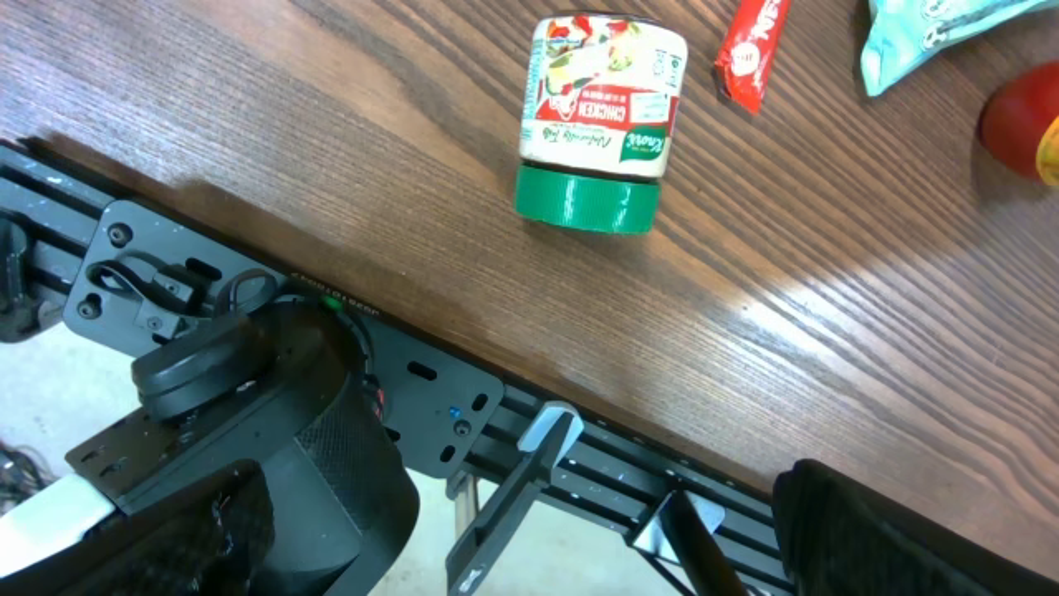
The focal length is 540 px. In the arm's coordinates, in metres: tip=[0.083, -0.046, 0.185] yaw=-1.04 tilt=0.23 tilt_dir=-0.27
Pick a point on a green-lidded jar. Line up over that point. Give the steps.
Green-lidded jar: pixel (608, 58)
Spot straight below the gripper: (467, 251)
Error right in the image: about 0.053 m
Error up in the image: about 0.088 m
Image right, in the arm's axes = (cos(yaw), sin(yaw)) = (cos(-1.04), sin(-1.04)) = (0.506, -0.862)
Image up, in the arm's axes = (-sin(yaw), cos(yaw)) = (0.862, 0.506)
Move = error right * image right + error up * image up = 0.053 * (0.506, -0.862) + 0.088 * (0.862, 0.506) = (0.103, -0.001) m
Target = tip + move = (0.083, -0.046) + (0.103, -0.001) = (0.186, -0.047) m
Distance to move = sqrt(0.103^2 + (-0.001)^2) = 0.103 m
Lined up to begin with (within 0.02 m)? 0.103 >= 0.02, so no
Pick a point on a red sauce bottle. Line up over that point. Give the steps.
Red sauce bottle: pixel (1020, 116)
Spot straight below the gripper: (467, 251)
Error right in the image: about 0.298 m
Error up in the image: about 0.073 m
Image right, in the arm's axes = (cos(yaw), sin(yaw)) = (cos(-1.04), sin(-1.04)) = (0.506, -0.862)
Image up, in the arm's axes = (-sin(yaw), cos(yaw)) = (0.862, 0.506)
Move = error right * image right + error up * image up = 0.298 * (0.506, -0.862) + 0.073 * (0.862, 0.506) = (0.214, -0.220) m
Target = tip + move = (0.083, -0.046) + (0.214, -0.220) = (0.297, -0.266) m
Distance to move = sqrt(0.214^2 + (-0.220)^2) = 0.307 m
Lined up to begin with (within 0.02 m)? 0.307 >= 0.02, so no
